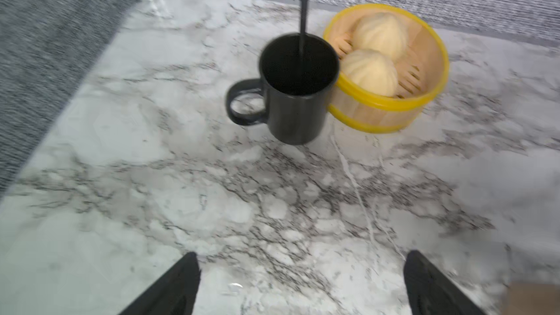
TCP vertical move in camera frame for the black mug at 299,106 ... Up.
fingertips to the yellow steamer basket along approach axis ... 173 mm.
